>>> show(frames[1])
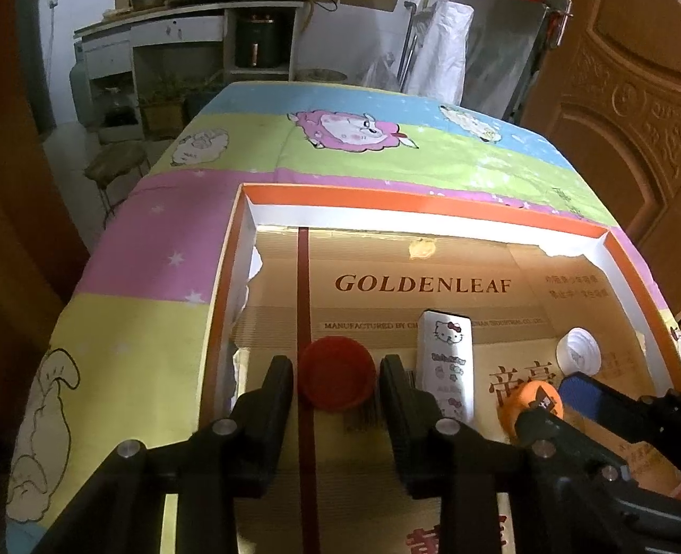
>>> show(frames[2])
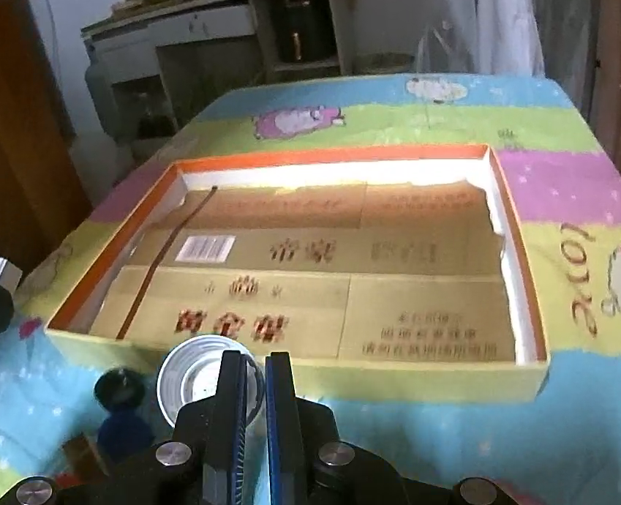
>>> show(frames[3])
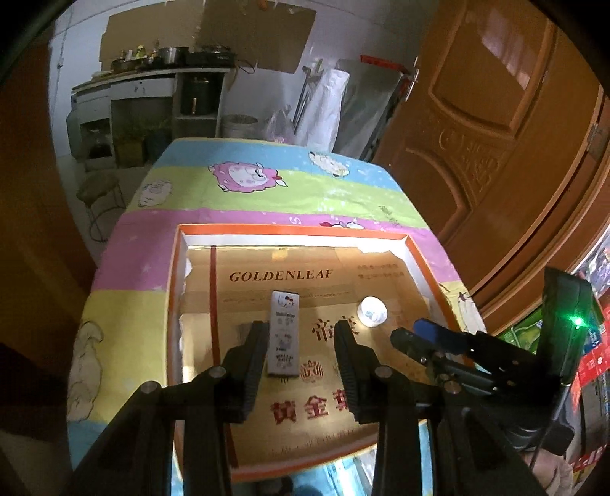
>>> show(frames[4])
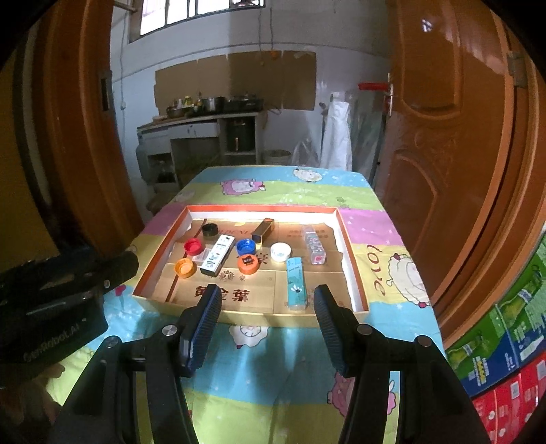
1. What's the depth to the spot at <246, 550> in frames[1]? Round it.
approximately 3 inches
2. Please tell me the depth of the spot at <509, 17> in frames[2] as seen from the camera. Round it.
approximately 48 inches
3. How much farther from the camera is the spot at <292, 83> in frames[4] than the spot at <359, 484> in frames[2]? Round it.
65 inches
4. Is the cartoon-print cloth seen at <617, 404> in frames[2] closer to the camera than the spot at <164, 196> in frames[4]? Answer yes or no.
yes
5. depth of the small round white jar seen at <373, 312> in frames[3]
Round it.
approximately 9 inches
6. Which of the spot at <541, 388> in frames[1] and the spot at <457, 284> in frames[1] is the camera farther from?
the spot at <457, 284> in frames[1]
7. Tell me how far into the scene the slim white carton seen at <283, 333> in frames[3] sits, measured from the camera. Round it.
approximately 7 inches
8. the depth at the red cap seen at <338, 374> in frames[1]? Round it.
approximately 5 inches
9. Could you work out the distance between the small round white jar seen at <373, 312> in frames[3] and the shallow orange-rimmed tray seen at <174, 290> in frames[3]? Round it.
approximately 8 inches
